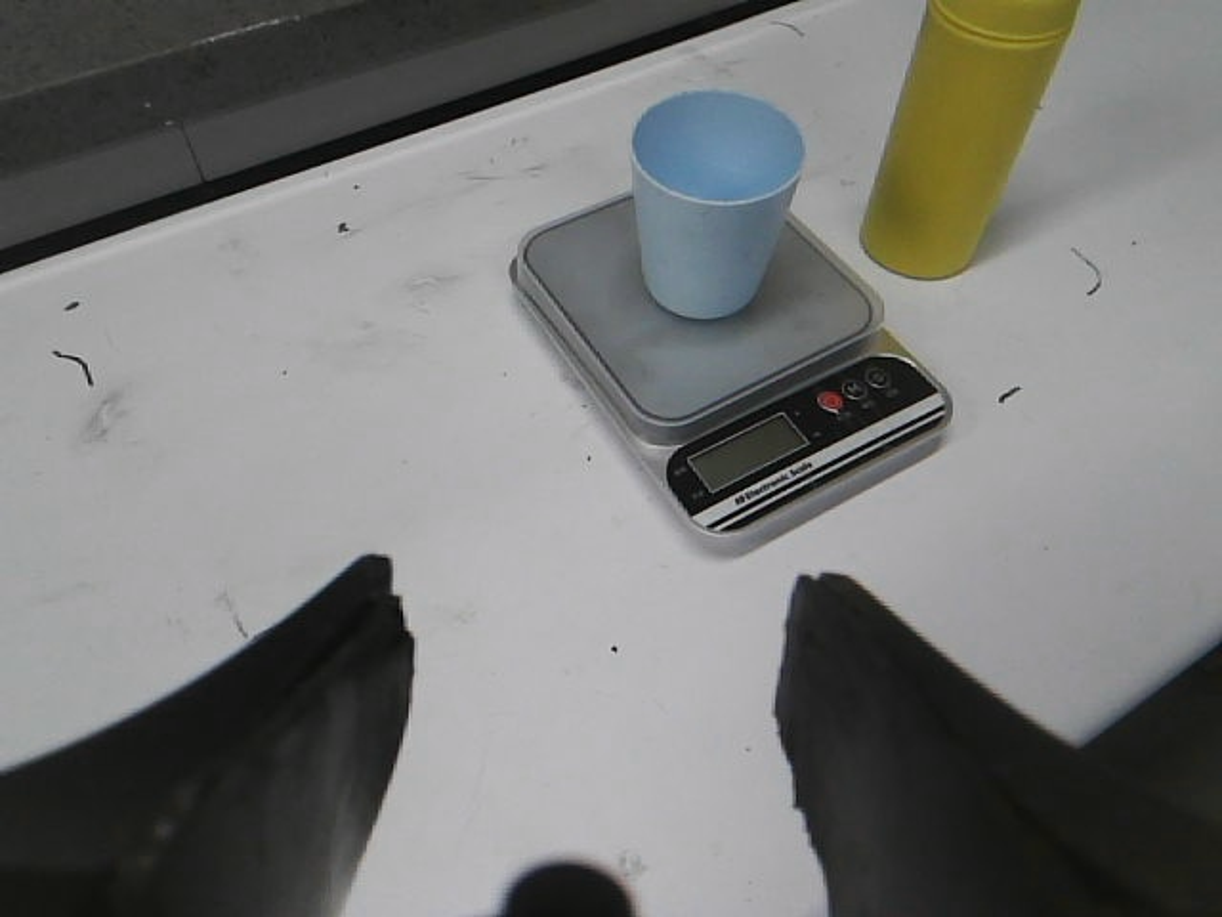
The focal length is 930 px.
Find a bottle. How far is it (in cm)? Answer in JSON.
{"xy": [986, 56], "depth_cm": 41.5}
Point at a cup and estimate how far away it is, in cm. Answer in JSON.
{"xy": [718, 153], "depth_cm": 43.6}
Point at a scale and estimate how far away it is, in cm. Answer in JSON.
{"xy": [770, 411], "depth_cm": 43.6}
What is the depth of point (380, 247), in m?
0.535
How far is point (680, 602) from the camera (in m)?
0.401
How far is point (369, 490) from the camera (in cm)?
43.5
